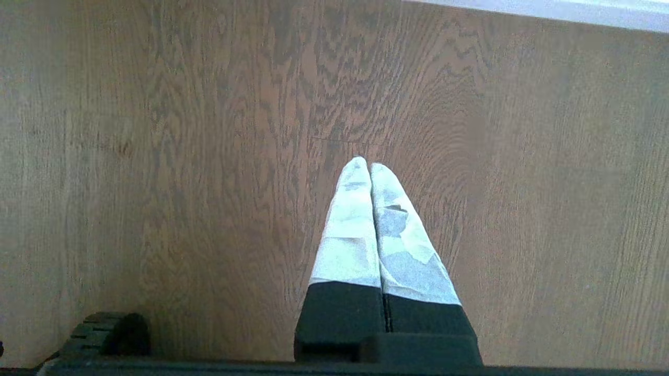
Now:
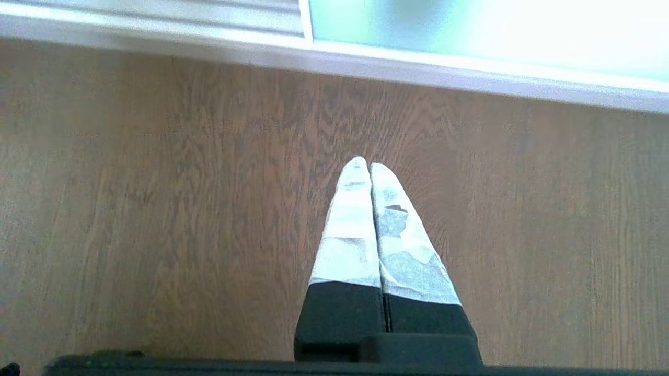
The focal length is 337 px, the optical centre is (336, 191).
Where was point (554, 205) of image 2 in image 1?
[593, 159]
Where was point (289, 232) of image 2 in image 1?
[287, 188]
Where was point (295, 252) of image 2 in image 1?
[294, 210]
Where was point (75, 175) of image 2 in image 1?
[35, 123]
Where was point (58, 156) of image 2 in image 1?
[10, 100]
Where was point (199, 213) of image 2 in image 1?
[183, 167]
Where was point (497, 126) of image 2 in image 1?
[538, 62]
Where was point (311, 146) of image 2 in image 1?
[309, 87]
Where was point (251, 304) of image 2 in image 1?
[247, 264]
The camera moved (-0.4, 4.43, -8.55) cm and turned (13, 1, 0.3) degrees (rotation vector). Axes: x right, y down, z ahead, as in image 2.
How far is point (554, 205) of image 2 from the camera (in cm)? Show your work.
Same point in image 1: (593, 159)
Lens distortion: small
Corrected for the turn = (593, 159) rotated by (-13, -1, -0.3) degrees = (585, 234)
Shift in x = 585 - 554 = 31 px
Pixels from centre = 585 - 336 = 249 px
Depth = (focal length * move right - pixels from centre * move ahead) / shift = (337 * (-0.4) - 249 * (-8.55)) / 31 = (-134.8 - (-2128.95)) / 31 = 1994.15 / 31 = 64.3 cm
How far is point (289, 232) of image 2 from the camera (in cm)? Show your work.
Same point in image 1: (287, 188)
Lens distortion: small
Corrected for the turn = (287, 188) rotated by (-13, -1, -0.3) degrees = (280, 266)
Shift in y = 266 - 232 = 34 px
Pixels from centre = 266 - 191 = 75 px
Depth = (focal length * move down - pixels from centre * move ahead) / shift = (337 * 4.43 - 75 * (-8.55)) / 34 = (1492.91 - (-641.25)) / 34 = 2134.16 / 34 = 62.8 cm
